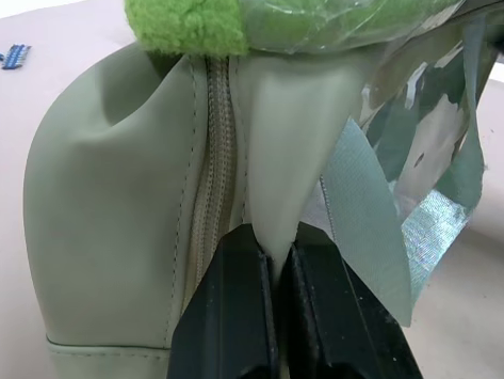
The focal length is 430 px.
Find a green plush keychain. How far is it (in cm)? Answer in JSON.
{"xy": [194, 4], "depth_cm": 7.9}
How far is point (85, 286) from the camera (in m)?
0.115
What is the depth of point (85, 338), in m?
0.123
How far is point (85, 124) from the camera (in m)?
0.102
